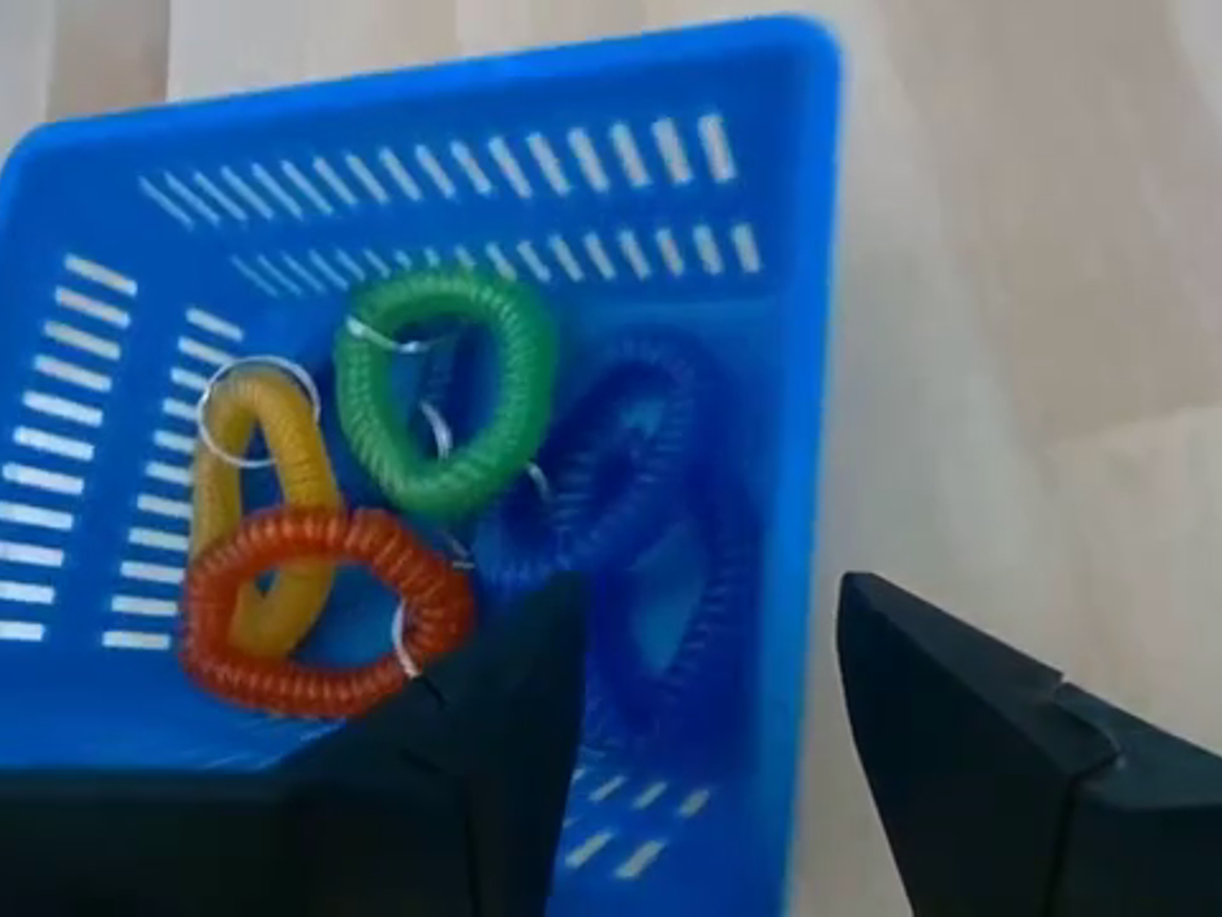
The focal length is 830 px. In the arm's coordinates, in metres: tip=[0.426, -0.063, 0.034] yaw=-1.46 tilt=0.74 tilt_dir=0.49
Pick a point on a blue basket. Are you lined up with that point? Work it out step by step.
Blue basket: pixel (731, 154)
Going straight down, the gripper lands at: (756, 639)
Error right in the image ≈ 0.006 m (as if seen from straight overhead; perspective puts the point's pixel left of the landing spot)
Error up in the image ≈ 0.070 m
Image right, in the arm's axes = (cos(yaw), sin(yaw)) = (cos(-1.46), sin(-1.46)) = (0.111, -0.994)
Image up, in the arm's axes = (-sin(yaw), cos(yaw)) = (0.994, 0.111)
Move = error right × image right + error up × image up = 0.006 × (0.111, -0.994) + 0.070 × (0.994, 0.111) = (0.070, 0.002) m
Target = tip + move = (0.426, -0.063) + (0.070, 0.002) = (0.496, -0.061) m
Distance to move = √(0.070² + 0.002²) = 0.070 m
Lined up (within 0.02 m)? 0.070 ≥ 0.02, so no
